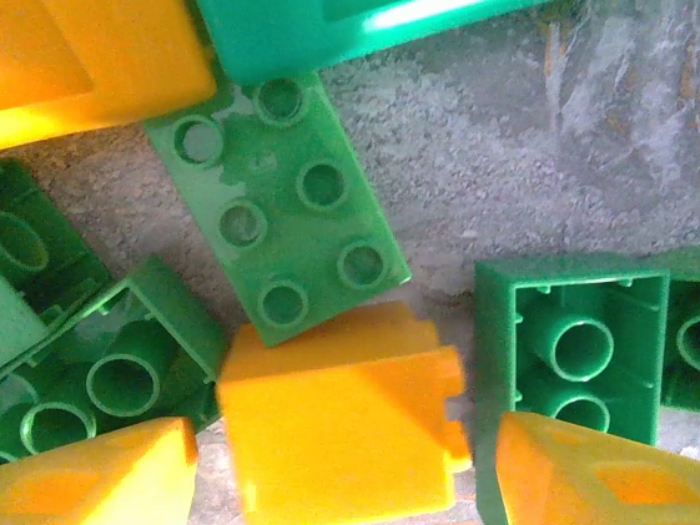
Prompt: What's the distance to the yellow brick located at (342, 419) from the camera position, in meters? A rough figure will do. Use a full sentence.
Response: From the lens, the yellow brick located at (342, 419) is about 0.09 m away.

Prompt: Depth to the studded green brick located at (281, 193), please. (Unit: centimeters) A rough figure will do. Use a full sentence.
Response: The studded green brick located at (281, 193) lies at roughly 9 cm from the camera.

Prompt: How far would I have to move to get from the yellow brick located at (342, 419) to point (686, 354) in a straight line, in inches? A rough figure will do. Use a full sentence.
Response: The distance from the yellow brick located at (342, 419) to point (686, 354) is 3 in.

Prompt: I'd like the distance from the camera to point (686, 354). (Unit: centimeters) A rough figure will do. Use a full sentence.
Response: The camera sees point (686, 354) at a depth of 10 cm.

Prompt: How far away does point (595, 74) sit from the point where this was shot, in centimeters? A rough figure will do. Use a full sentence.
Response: From where the picture was taken, point (595, 74) is about 11 cm away.

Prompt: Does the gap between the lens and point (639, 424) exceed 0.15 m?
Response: No.

